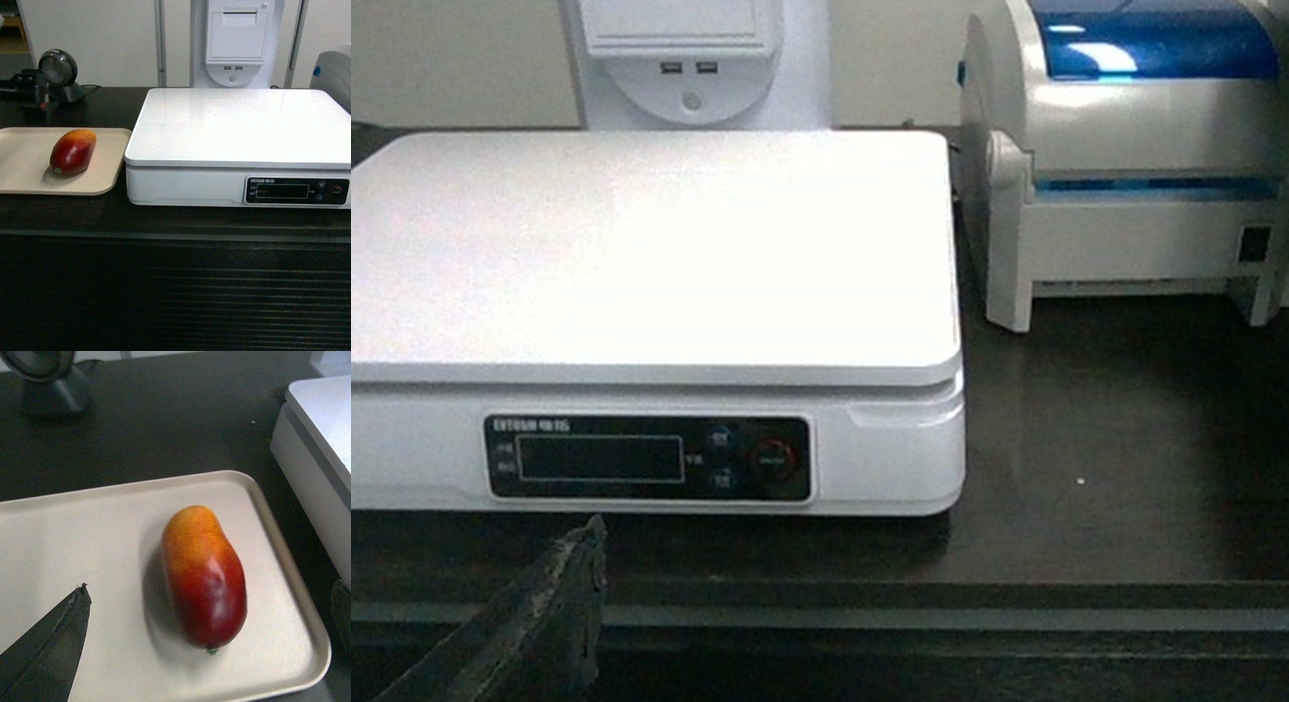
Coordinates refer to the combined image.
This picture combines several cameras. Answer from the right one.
The lateral shift required before the jaws line up with the blue-lidded label printer near <1144, 150> is 11.3 centimetres to the right.
The forward offset of the blue-lidded label printer near <1144, 150> from the gripper's fingertips along the approach axis is 41.3 centimetres.
